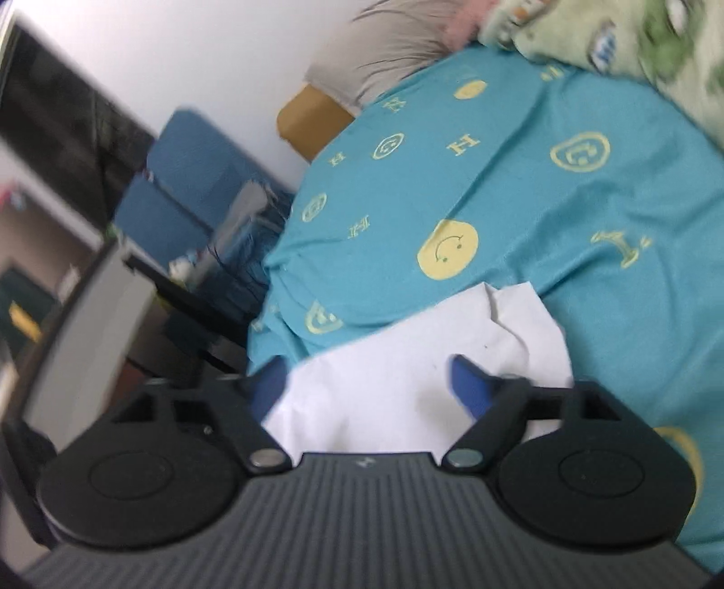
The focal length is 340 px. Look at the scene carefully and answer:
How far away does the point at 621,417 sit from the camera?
6.0 centimetres

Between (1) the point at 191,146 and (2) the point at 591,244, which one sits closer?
(2) the point at 591,244

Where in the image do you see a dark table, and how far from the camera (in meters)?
(181,299), 0.824 meters

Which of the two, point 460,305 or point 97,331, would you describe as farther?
point 97,331

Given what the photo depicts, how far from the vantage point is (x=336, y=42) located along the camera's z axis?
2.751ft

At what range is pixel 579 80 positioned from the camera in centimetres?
34.7

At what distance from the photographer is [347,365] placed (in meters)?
0.267

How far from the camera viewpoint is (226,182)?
1.279m

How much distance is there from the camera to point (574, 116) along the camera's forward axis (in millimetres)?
334

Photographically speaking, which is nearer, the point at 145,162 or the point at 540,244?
the point at 540,244

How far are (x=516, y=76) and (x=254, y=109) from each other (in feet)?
3.263

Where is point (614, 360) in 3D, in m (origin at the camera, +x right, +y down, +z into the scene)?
(0.159, 0.052, 0.170)

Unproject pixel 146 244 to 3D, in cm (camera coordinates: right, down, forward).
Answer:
(-109.3, -17.8, 140.5)

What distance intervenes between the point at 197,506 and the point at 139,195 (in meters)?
1.687

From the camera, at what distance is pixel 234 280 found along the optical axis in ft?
3.625

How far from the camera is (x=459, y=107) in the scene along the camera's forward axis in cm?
54.3

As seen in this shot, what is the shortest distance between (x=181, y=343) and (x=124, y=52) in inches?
51.80

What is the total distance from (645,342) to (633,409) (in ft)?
0.154
